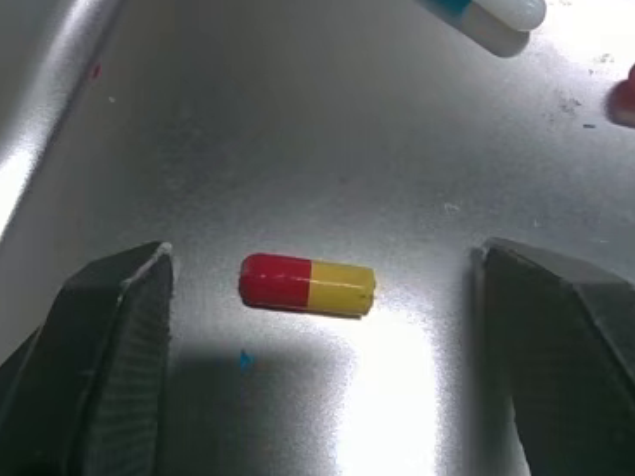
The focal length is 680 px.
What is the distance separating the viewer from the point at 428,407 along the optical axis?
0.325 feet

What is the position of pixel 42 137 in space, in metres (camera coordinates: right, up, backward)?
(-0.045, 0.016, -0.107)

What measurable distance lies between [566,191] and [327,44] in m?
0.046

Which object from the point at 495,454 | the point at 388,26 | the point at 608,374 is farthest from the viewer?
the point at 388,26

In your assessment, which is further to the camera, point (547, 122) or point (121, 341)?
point (547, 122)

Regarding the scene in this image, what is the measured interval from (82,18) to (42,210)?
0.035 m

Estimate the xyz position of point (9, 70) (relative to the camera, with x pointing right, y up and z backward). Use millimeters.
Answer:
(-49, 27, -104)

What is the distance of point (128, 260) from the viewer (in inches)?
3.81

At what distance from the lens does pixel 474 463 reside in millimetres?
97

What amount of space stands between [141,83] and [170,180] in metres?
0.018

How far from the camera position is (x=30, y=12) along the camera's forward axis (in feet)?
0.349

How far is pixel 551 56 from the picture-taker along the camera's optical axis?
4.64 inches

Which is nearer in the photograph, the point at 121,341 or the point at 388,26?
the point at 121,341

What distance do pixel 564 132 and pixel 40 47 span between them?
0.088m

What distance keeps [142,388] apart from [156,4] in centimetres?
6.6

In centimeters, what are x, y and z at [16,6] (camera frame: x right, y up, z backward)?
(-4.8, 3.7, -10.4)

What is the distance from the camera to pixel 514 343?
0.101m

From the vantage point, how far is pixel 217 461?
0.311ft

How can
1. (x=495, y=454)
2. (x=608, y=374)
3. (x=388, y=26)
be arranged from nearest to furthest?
(x=608, y=374) → (x=495, y=454) → (x=388, y=26)

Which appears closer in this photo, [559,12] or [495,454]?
[495,454]

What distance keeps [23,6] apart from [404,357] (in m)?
0.082

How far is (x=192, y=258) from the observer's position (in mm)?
103

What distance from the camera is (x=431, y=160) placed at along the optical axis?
0.363ft
